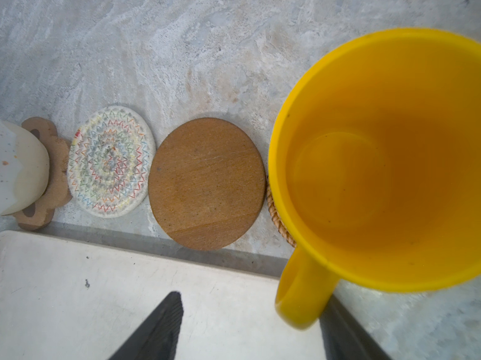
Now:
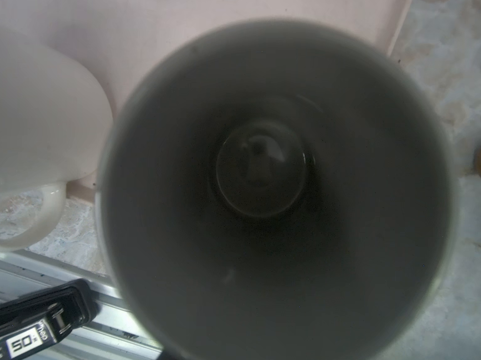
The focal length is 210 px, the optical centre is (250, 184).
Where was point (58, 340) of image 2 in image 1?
out of view
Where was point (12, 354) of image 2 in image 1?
out of view
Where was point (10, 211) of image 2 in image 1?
out of view
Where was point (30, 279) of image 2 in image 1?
out of view
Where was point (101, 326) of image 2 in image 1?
out of view
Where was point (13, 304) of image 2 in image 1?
out of view
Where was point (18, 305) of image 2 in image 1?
out of view
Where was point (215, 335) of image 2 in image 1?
moved
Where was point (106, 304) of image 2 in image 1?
out of view
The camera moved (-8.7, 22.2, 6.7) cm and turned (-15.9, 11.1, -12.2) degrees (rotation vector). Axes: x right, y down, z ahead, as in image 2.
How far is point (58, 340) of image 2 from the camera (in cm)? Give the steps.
Match in image 1: out of view, so can't triangulate
Depth ≈ 15.8 cm
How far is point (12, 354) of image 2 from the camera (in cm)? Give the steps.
Match in image 1: out of view, so can't triangulate
Depth ≈ 15.0 cm
